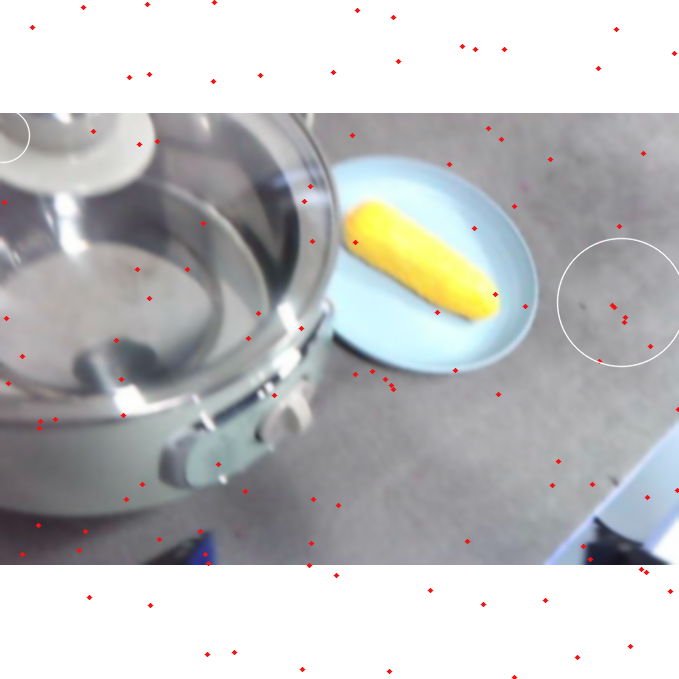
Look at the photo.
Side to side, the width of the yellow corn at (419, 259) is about 0.043 m.
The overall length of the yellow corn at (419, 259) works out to 0.135 m.
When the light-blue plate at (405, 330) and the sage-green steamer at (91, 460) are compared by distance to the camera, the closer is the sage-green steamer.
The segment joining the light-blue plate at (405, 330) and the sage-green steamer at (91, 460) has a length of 0.254 m.
